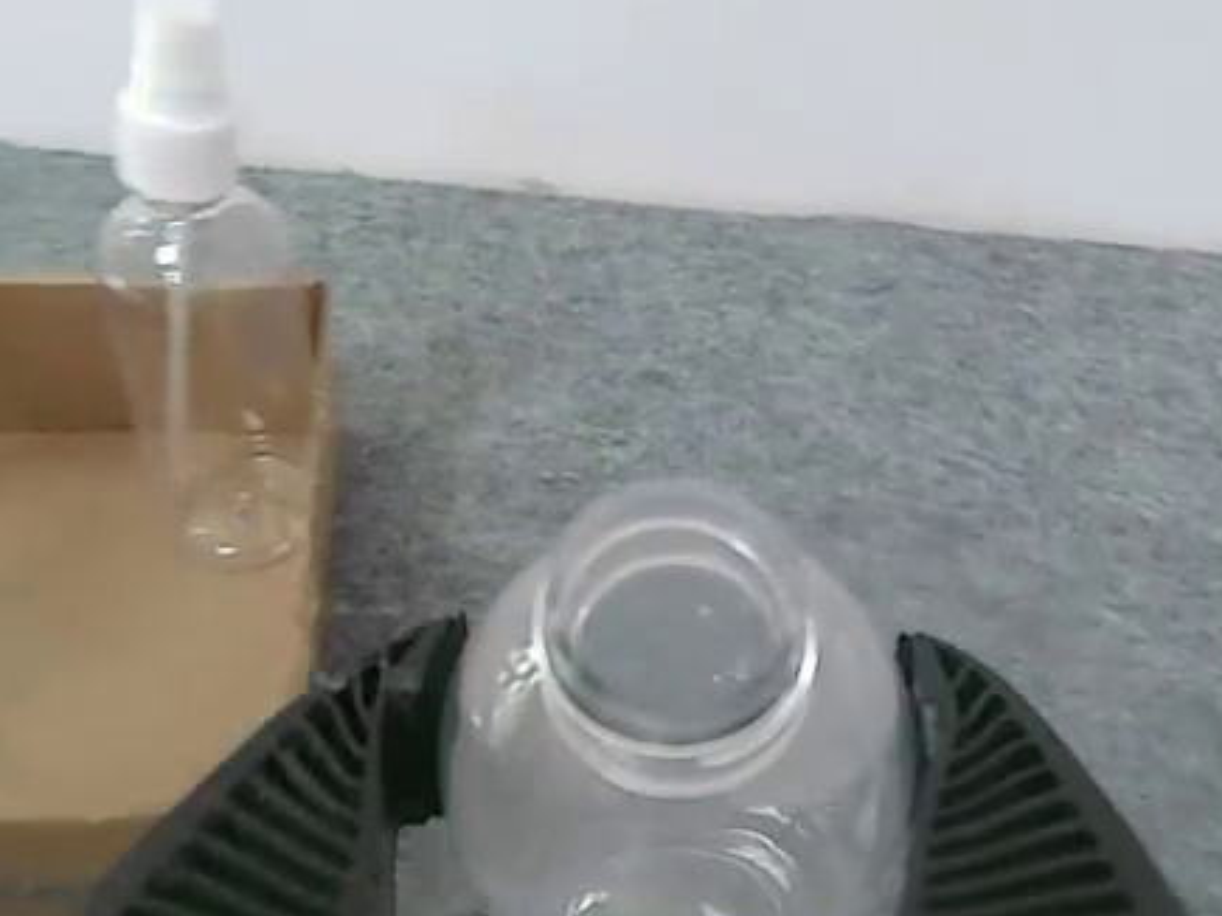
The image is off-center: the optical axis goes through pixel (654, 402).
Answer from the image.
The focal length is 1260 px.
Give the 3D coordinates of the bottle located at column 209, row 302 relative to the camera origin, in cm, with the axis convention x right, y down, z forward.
(-10.4, -2.4, 29.8)
